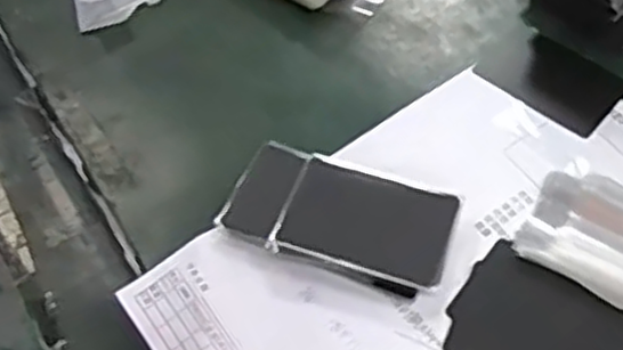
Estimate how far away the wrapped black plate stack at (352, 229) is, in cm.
44.9
